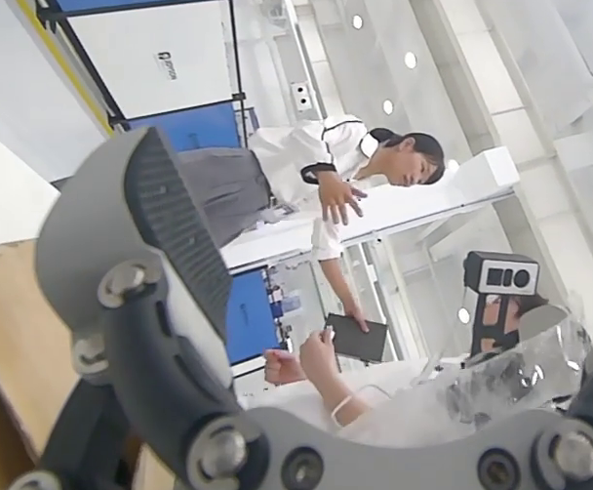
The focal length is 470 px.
- Distance from camera to the surface at (258, 250): does it exceed 500 centimetres? Return a boolean.
- true
- Distance from camera to the surface at (48, 127): does it exceed 480 centimetres? Return a boolean.
- false
- Distance from camera to the surface at (70, 134): does it exceed 100 centimetres? Return a boolean.
- true
- Distance from camera to the surface at (103, 99): does it exceed 810 centimetres? Return a boolean.
- false
